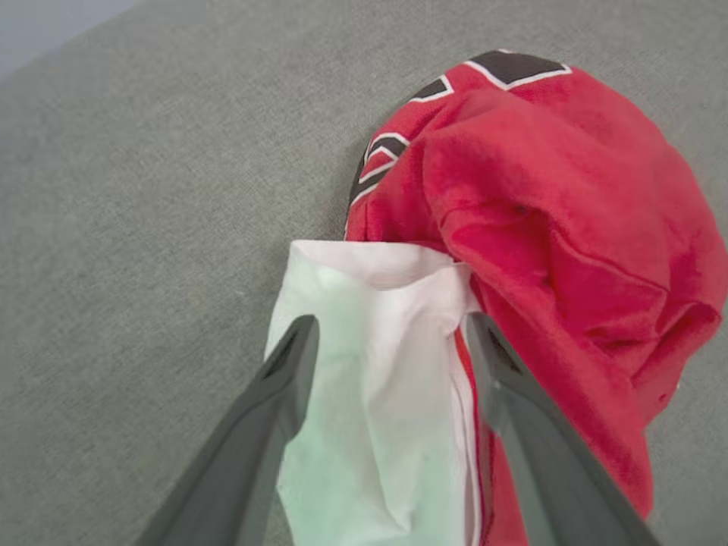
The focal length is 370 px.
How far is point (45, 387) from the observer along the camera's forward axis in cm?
18.0

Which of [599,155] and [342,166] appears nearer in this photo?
[599,155]

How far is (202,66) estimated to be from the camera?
21.4 cm

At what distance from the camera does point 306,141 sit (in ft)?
0.651

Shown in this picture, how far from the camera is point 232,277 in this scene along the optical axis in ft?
0.607

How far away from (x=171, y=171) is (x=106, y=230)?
0.043 meters

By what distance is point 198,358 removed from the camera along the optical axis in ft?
0.587

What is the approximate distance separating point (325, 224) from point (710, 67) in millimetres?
273

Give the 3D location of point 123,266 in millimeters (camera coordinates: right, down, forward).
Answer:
(-116, -3, 189)

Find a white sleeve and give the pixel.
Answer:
(370, 379)

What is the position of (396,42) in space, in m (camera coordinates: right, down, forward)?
(0.019, -0.136, 0.211)

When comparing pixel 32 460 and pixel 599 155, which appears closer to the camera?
pixel 599 155

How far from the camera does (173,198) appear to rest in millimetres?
195

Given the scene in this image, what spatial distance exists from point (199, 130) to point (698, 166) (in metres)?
0.290

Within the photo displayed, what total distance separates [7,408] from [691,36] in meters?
0.446

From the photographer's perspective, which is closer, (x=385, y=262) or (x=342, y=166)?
(x=385, y=262)

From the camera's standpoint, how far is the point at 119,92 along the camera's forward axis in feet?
0.698

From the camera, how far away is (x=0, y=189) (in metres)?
0.204
